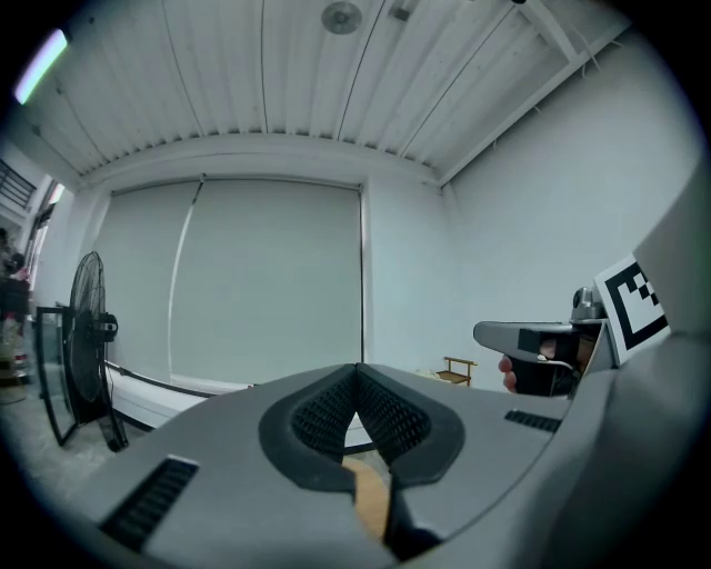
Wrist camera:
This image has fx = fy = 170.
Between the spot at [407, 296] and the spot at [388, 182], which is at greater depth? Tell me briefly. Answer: Probably the spot at [388, 182].
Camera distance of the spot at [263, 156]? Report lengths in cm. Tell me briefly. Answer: 141 cm.
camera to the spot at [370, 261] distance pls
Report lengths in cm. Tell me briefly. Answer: The depth is 156 cm.
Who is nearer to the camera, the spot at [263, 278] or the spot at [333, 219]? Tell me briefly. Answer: The spot at [263, 278] is closest.
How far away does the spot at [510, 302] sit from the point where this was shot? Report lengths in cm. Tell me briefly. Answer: Depth: 126 cm.
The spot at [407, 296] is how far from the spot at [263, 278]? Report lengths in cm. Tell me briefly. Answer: Around 134 cm, point to point.
